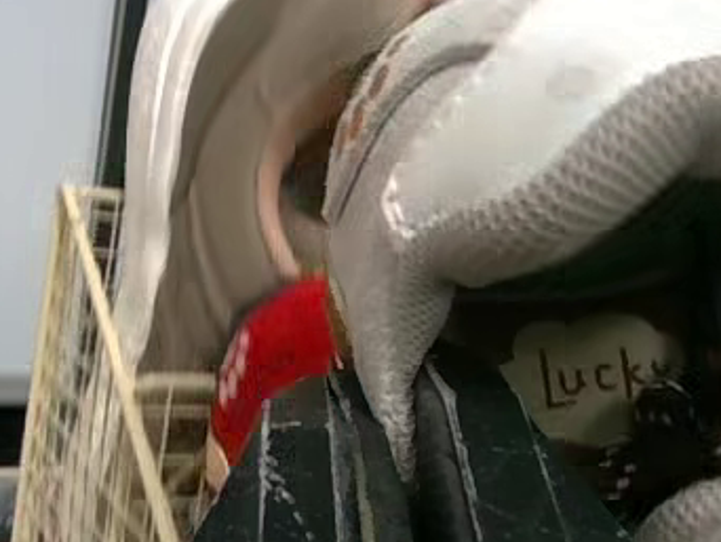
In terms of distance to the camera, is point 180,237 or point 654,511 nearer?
point 654,511

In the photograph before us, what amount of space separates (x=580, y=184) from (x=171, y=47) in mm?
179

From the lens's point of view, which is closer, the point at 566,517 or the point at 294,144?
the point at 566,517

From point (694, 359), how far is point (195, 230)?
0.150 m

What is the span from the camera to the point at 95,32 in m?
0.707

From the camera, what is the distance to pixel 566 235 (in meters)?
0.069

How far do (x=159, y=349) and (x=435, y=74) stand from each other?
5.84 inches

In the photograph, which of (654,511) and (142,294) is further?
(142,294)

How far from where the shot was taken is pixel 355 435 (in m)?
0.072

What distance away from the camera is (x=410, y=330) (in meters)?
0.079

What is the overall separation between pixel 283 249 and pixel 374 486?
0.465ft

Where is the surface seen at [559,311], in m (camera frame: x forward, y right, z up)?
(0.096, 0.023, -0.005)

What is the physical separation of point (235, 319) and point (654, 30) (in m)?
0.151

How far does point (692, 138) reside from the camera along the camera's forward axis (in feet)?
0.220

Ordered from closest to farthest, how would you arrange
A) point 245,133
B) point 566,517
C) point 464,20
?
1. point 566,517
2. point 464,20
3. point 245,133

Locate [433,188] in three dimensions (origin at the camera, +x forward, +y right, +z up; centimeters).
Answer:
(7.5, 0.6, 0.7)

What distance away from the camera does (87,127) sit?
71.3cm

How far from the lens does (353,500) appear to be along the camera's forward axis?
0.065m

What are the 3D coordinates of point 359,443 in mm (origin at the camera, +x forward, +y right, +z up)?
(71, 0, -15)

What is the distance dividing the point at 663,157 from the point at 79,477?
0.725ft

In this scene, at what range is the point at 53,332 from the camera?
0.914 ft

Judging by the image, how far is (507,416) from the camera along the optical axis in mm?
73

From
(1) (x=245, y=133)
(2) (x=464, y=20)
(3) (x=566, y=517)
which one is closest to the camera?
(3) (x=566, y=517)
